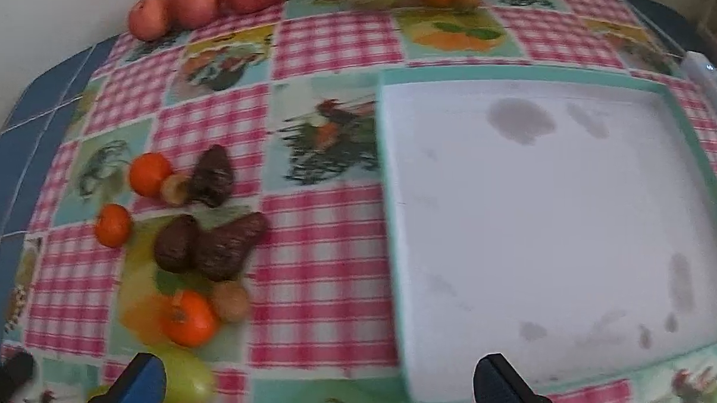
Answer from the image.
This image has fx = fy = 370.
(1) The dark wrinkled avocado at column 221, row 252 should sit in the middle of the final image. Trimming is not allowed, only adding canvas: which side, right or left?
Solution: Left.
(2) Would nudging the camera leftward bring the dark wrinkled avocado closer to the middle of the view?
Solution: Yes.
